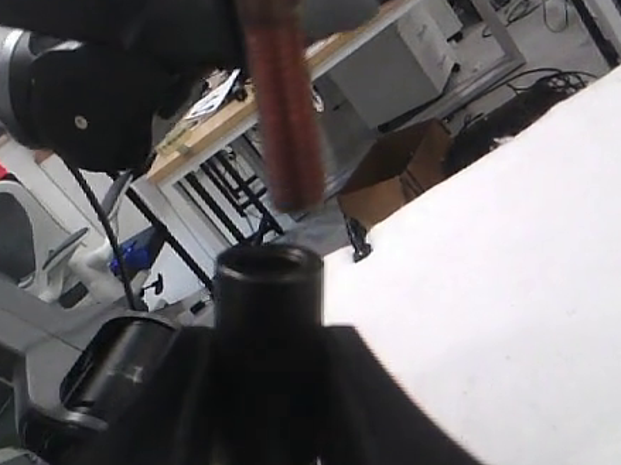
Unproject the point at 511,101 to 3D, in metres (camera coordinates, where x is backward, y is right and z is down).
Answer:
(-2.055, 0.588, -0.387)

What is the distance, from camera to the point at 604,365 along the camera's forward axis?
1.332 ft

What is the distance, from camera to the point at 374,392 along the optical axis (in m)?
0.09

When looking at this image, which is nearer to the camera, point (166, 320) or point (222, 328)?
point (222, 328)

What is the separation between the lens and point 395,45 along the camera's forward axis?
9.811 ft

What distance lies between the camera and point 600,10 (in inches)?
69.08

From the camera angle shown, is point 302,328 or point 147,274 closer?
point 302,328

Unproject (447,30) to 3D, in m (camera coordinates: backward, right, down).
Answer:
(-3.449, 0.684, -1.010)

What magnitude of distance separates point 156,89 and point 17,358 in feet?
0.77

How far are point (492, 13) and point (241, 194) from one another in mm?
1350

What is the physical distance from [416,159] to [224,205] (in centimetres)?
127.2

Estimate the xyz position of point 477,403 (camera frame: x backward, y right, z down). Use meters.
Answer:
(-0.443, 0.102, 0.104)

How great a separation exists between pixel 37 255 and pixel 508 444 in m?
2.18

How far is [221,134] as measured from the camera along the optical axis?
1.71 meters

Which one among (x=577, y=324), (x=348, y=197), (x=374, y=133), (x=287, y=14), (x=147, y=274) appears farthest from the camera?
(x=374, y=133)

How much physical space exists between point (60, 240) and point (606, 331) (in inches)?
87.02

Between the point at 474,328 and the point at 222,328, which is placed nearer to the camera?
the point at 222,328

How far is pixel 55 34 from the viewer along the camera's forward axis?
0.17m

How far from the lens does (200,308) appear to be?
288.7cm

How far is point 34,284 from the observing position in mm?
2307

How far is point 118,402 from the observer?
0.40 m

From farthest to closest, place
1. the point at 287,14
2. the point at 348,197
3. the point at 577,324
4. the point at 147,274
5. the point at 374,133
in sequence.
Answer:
the point at 374,133
the point at 147,274
the point at 348,197
the point at 577,324
the point at 287,14

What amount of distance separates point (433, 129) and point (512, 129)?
0.30 metres
